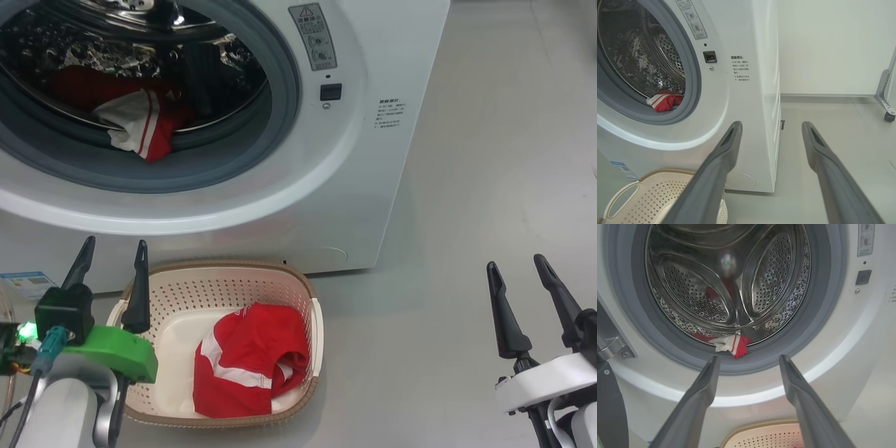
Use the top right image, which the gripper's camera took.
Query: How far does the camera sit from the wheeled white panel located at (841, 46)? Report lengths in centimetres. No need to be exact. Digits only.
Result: 67
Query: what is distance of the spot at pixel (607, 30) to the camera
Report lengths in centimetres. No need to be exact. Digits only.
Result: 42
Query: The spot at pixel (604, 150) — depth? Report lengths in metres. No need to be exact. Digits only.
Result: 0.50
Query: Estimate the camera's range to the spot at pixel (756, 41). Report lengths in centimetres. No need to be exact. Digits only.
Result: 23
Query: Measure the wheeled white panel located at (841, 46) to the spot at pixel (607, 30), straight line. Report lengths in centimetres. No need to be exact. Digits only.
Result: 85
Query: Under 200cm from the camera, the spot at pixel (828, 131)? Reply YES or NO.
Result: YES
